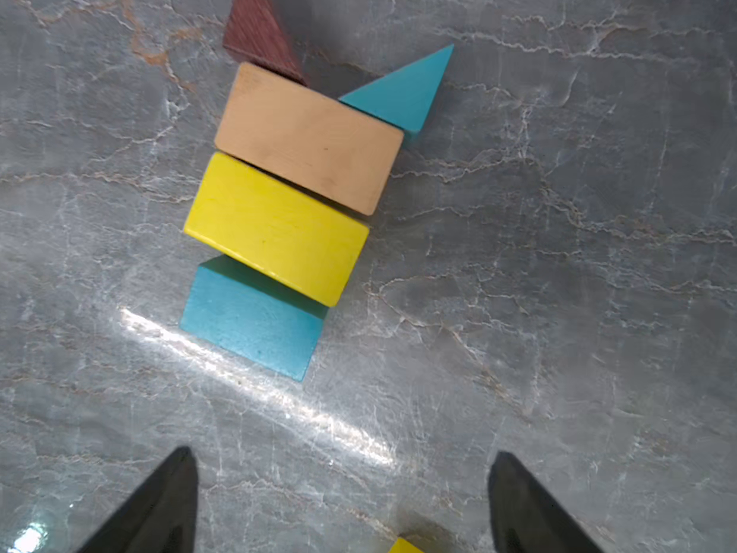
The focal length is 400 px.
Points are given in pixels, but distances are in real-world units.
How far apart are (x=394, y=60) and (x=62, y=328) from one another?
182mm

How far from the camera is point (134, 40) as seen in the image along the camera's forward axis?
6.09 inches

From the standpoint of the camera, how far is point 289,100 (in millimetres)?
131

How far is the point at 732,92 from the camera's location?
162mm

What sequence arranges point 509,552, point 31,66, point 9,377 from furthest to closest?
point 9,377 > point 31,66 > point 509,552

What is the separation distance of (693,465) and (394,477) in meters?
0.125

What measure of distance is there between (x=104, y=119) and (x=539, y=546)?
0.197 metres

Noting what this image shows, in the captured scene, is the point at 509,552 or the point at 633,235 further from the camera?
the point at 633,235

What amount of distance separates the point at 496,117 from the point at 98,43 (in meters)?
0.168

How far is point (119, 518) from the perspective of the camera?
0.264ft

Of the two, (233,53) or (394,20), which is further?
(394,20)

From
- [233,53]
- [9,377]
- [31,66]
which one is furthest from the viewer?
[9,377]

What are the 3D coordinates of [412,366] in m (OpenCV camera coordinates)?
(0.018, 0.035, 0.177)

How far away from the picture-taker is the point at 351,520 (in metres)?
0.188

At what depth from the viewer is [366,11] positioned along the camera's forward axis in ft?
0.509

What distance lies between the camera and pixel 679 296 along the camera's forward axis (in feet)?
0.571

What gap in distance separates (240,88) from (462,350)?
13.0cm

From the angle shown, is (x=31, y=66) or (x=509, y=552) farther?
(x=31, y=66)

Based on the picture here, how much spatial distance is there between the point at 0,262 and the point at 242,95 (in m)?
0.138

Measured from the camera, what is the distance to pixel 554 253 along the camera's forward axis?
0.559 ft

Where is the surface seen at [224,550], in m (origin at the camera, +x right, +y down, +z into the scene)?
(-0.067, 0.118, 0.189)

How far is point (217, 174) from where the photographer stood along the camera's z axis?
134 millimetres

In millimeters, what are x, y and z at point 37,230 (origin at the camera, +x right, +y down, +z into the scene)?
(-147, -19, 166)
